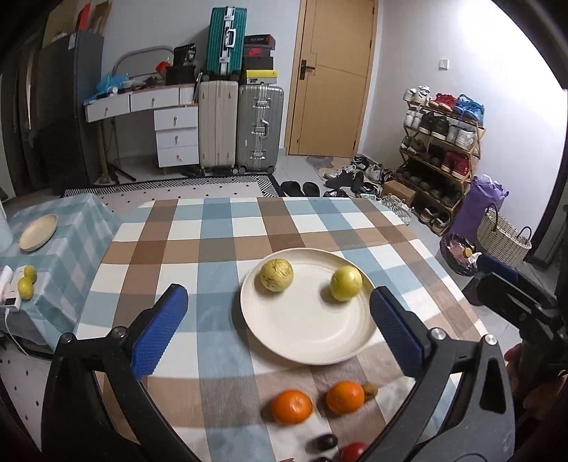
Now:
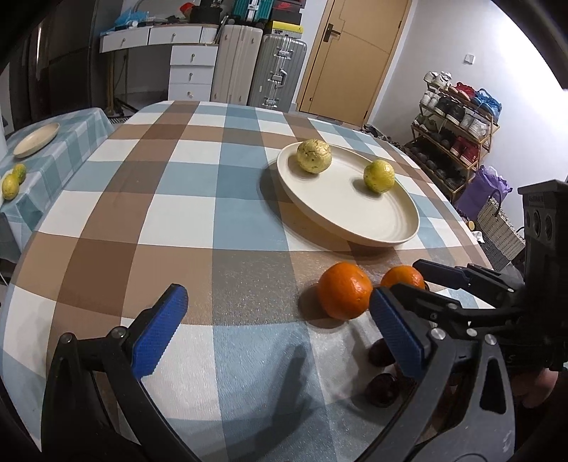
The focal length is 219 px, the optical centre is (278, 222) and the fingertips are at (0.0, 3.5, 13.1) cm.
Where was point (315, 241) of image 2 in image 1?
[278, 361]
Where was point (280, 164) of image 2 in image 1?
[245, 291]
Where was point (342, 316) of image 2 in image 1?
[290, 423]
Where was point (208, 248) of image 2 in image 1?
[195, 380]
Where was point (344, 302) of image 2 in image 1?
[288, 419]
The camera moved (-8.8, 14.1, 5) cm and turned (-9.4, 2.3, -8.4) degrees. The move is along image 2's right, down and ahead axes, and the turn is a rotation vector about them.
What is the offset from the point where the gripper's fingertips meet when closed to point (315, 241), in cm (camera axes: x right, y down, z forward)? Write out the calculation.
Match in image 1: (278, 361)
Lens distortion: too large to triangulate
Estimated depth: about 27.4 cm
Right of the camera = (x - centre x) * depth / focal length = (315 - 278) * 27.4 / 219 = 4.6 cm
Down from the camera = (y - centre y) * depth / focal length = (241 - 222) * 27.4 / 219 = 2.4 cm
Offset = (right, down, depth) - fingertips = (4.6, 2.4, 27.4) - (0.0, 3.5, 13.1) = (4.6, -1.1, 14.3) cm
Between the fingers? no
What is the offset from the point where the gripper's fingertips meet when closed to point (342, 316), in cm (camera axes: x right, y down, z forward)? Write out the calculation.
Match in image 1: (290, 423)
Lens distortion: too large to triangulate
Estimated depth: about 18.2 cm
Right of the camera: about 5.8 cm
Down from the camera: about 8.5 cm
Offset = (right, down, depth) - fingertips = (5.8, 8.5, 18.2) - (0.0, 3.5, 13.1) = (5.8, 5.0, 5.1) cm
Between the fingers? no
